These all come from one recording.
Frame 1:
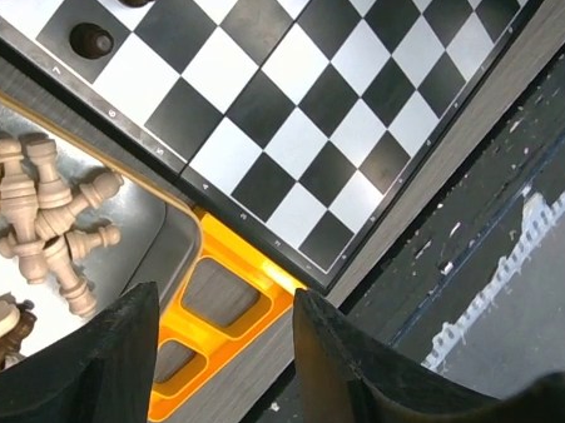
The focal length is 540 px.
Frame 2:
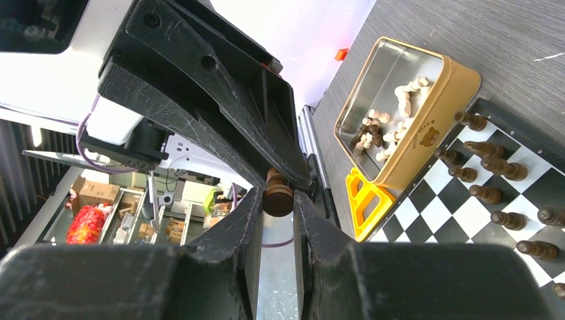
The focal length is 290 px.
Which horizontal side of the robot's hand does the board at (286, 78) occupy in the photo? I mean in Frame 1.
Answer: Right
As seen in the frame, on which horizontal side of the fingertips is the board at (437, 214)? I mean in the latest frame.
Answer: Right
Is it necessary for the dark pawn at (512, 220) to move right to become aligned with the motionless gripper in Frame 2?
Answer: Nope
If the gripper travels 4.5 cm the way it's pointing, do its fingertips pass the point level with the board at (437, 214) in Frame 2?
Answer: Nope
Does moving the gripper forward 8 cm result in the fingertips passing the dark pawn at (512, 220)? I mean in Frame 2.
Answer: Yep
